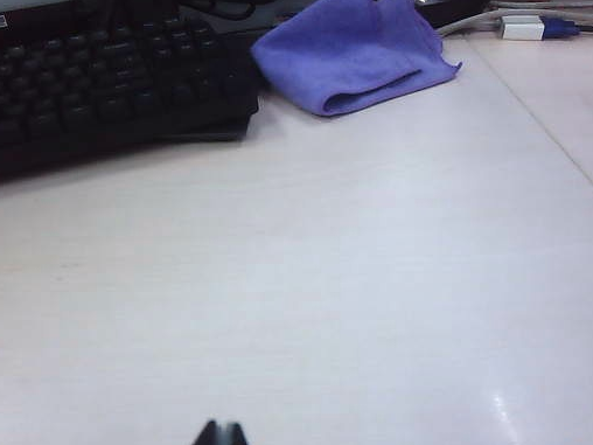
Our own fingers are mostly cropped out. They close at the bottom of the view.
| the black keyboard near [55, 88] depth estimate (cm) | 39.5 |
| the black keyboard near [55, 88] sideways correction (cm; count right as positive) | -15.7 |
